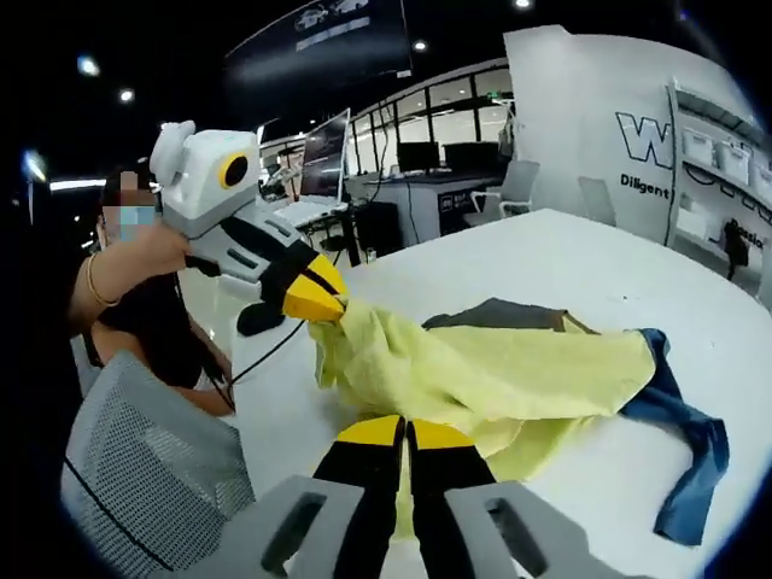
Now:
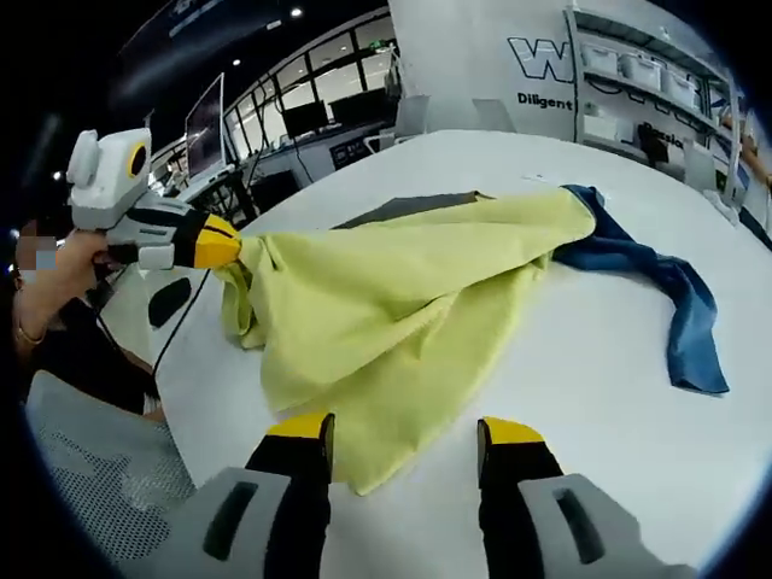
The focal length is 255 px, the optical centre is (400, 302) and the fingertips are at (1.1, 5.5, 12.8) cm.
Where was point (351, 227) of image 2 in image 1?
[451, 325]
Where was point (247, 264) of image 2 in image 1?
[349, 335]
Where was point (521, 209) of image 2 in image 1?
[598, 351]
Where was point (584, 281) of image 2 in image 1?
[625, 427]
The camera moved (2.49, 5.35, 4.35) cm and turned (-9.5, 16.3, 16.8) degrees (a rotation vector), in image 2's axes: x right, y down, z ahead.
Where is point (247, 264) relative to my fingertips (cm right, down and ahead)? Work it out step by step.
Match in image 1: (349, 335)
Lens distortion: too large to triangulate
Estimated depth ≈ 17.8 cm
Right of the camera ≈ -12.3 cm
Down from the camera ≈ -3.1 cm
Offset = (right, down, depth) - fingertips = (-12.3, -3.1, 17.8) - (1.1, 5.5, 12.8) = (-13.4, -8.6, 5.0) cm
Between the fingers? no
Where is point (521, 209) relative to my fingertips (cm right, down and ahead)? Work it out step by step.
Match in image 1: (598, 351)
Lens distortion: too large to triangulate
Estimated depth ≈ 23.1 cm
Right of the camera ≈ 12.7 cm
Down from the camera ≈ -9.7 cm
Offset = (right, down, depth) - fingertips = (12.7, -9.7, 23.1) - (1.1, 5.5, 12.8) = (11.6, -15.2, 10.3) cm
Between the fingers? no
